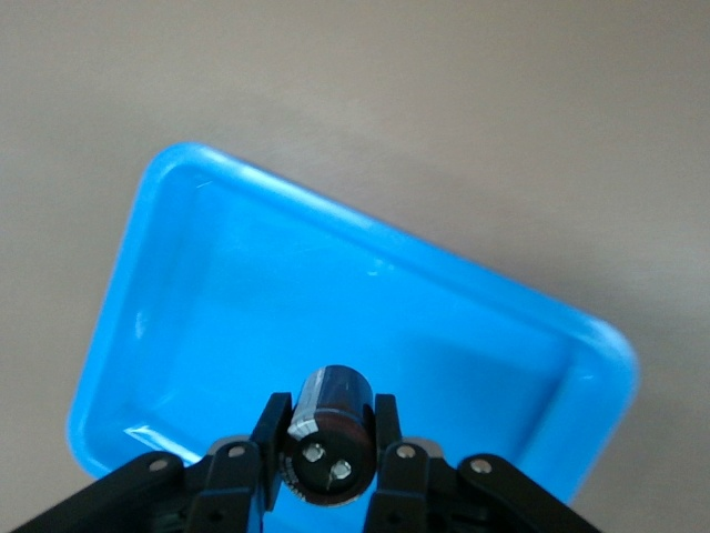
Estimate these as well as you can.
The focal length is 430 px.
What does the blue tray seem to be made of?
Shiny plastic

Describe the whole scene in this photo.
A black gripper reaches in from the bottom edge and holds a dark cylindrical part with two metal terminals on its end. Behind it is an otherwise empty, shallow blue tray with rounded corners, set at an angle on a plain greyish-beige surface.

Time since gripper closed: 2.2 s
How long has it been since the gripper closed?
2.2 seconds

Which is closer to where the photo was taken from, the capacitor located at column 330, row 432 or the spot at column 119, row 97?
the capacitor located at column 330, row 432

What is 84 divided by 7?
12

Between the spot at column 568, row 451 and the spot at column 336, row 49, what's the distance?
11.5 in

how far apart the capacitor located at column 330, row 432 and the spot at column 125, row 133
11.6 in

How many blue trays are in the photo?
There is one blue tray.

